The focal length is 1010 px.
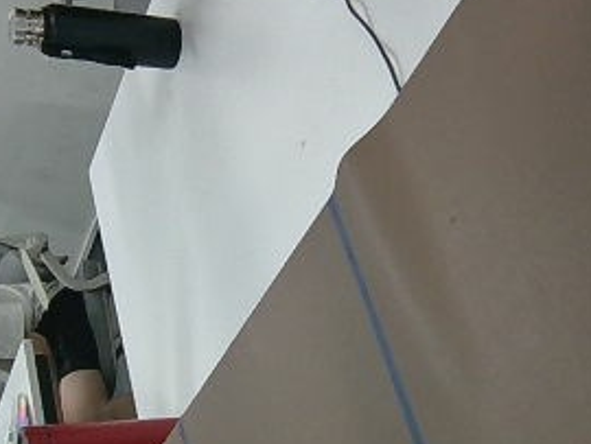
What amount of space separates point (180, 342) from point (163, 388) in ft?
0.316

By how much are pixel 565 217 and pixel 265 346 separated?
39.9cm

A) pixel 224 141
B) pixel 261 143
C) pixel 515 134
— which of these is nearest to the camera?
pixel 515 134

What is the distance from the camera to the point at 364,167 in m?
0.776

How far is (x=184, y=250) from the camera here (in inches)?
54.17

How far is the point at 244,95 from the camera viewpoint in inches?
48.16

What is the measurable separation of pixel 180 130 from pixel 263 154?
0.864 feet

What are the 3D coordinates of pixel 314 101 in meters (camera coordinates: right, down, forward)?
(0.019, -0.126, 1.076)

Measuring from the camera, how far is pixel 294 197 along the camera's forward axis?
3.618 feet

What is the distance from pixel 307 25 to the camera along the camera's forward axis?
1.091m

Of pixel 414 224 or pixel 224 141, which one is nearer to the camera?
pixel 414 224

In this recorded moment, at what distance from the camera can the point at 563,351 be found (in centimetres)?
58.7

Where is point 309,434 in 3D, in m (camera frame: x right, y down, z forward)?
(0.012, 0.180, 0.846)

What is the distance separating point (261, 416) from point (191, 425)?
16.9cm

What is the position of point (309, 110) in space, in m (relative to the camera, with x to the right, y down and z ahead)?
(0.015, -0.117, 1.080)

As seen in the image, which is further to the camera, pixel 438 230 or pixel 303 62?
pixel 303 62

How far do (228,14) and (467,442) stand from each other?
29.95 inches

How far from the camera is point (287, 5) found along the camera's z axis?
113.4 centimetres

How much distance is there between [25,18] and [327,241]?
68.6 cm

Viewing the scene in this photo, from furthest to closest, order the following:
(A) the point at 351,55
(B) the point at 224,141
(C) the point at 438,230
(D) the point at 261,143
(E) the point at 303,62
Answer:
(B) the point at 224,141 → (D) the point at 261,143 → (E) the point at 303,62 → (A) the point at 351,55 → (C) the point at 438,230

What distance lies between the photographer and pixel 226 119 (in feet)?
4.153

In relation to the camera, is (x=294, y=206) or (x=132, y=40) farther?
(x=132, y=40)

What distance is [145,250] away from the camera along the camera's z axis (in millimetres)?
1516
